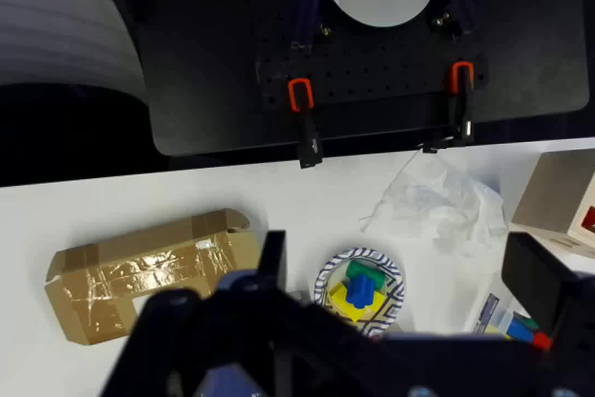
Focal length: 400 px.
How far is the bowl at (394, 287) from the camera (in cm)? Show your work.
Physical span ≈ 15.2 cm
Opposite edges: (326, 262), (399, 310)
Apparent span = √((399 − 326)² + (310 − 262)²) = 87 px
Distance = focal length × physical span ÷ apparent span = 400 × 15.2 ÷ 87 = 69.9 cm
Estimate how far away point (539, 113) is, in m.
0.570
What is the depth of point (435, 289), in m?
0.733
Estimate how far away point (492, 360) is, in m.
0.089
